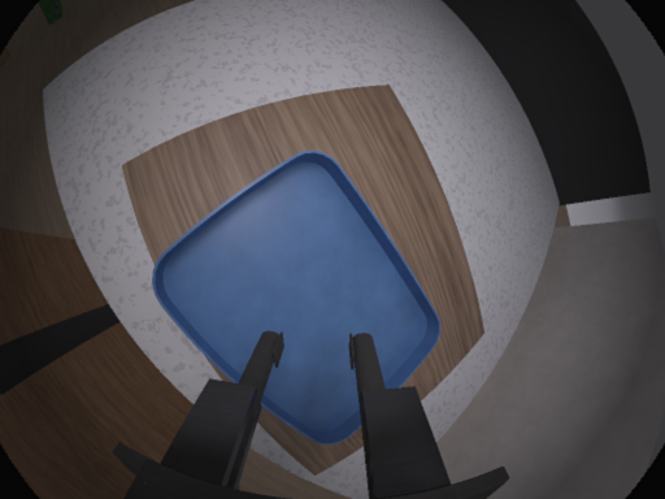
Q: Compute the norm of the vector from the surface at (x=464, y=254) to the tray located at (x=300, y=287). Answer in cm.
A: 26.9
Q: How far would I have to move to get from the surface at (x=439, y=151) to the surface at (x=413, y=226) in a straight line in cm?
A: 14.8
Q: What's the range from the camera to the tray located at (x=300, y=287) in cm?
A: 24.3
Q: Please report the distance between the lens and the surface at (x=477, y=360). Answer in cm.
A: 36.6
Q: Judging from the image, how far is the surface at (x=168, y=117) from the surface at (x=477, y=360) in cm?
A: 60.9
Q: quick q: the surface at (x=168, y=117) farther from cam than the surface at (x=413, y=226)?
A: no
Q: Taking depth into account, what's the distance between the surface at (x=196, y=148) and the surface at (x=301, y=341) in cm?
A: 23.3
